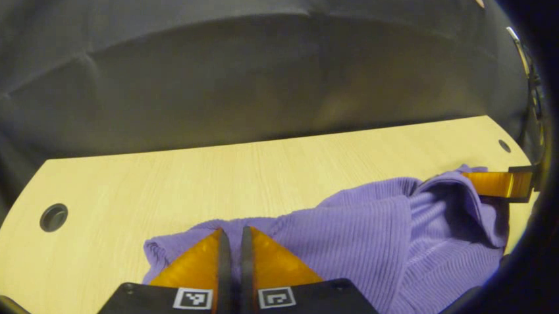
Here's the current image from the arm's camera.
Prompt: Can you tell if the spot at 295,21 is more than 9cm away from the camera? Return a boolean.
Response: True

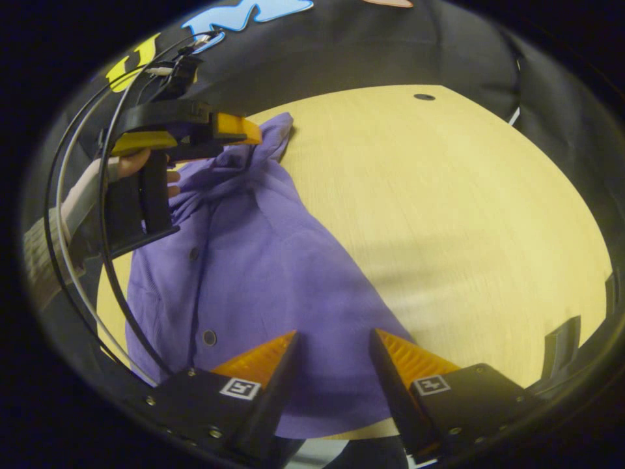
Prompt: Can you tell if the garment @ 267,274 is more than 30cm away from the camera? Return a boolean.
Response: False

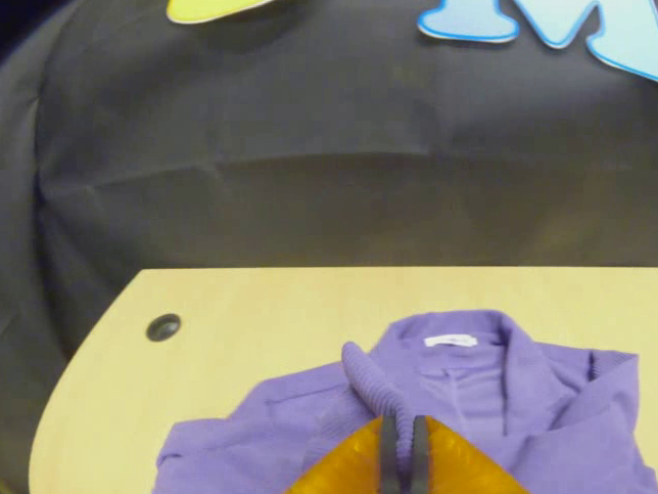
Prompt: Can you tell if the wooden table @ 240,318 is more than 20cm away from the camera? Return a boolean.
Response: True

